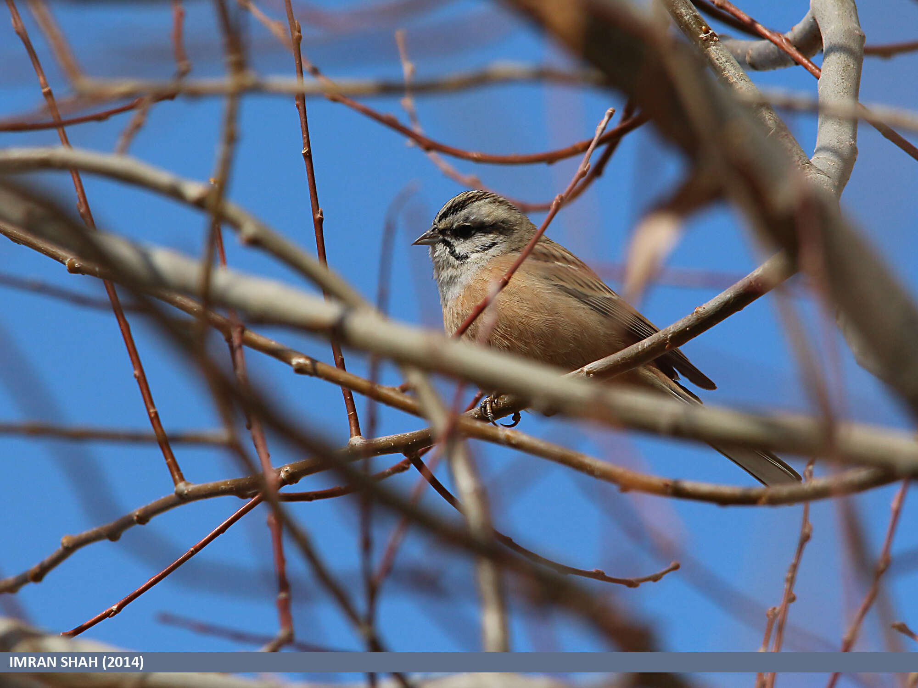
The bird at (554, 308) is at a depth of 409 mm.
